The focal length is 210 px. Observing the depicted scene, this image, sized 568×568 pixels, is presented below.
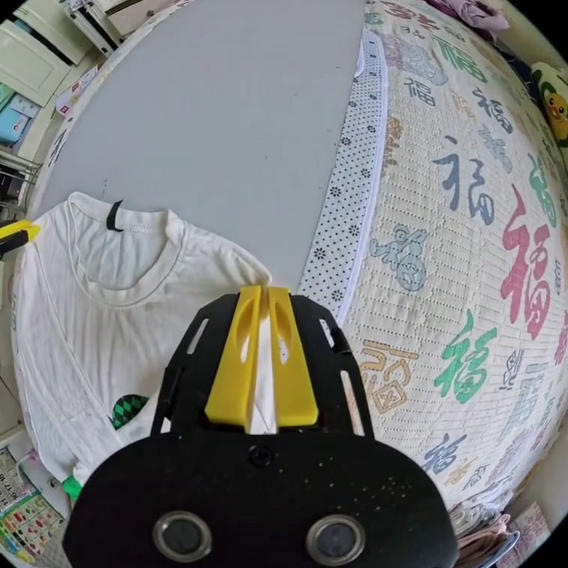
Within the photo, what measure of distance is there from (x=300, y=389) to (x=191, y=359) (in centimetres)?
4.1

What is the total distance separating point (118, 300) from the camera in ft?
0.58

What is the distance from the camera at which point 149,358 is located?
178 millimetres

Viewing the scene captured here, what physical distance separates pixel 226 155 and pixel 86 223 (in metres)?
0.19

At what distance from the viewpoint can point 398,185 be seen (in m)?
0.19

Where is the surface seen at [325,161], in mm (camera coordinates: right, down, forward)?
(42, -119, 186)

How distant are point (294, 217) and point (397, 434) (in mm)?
263

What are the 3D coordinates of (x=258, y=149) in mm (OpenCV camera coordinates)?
(-23, -133, 184)

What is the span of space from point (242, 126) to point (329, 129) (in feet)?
0.30

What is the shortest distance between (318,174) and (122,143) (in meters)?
0.24

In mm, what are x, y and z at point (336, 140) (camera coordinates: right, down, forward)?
(57, -145, 186)

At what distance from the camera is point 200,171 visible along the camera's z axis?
18.3 centimetres

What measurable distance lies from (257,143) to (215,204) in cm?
7.7

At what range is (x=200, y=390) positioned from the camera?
61 millimetres

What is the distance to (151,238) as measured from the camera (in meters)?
0.18

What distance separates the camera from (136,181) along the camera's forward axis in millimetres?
181

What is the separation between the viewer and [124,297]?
0.18 metres

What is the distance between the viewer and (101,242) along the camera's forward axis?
178 millimetres
